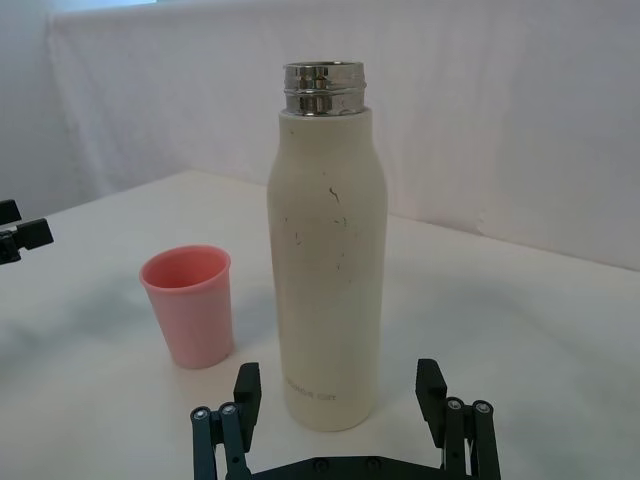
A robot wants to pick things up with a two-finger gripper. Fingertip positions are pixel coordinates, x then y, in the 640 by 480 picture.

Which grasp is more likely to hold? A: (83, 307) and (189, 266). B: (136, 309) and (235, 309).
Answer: B

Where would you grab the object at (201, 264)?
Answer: [[132, 309], [246, 283]]

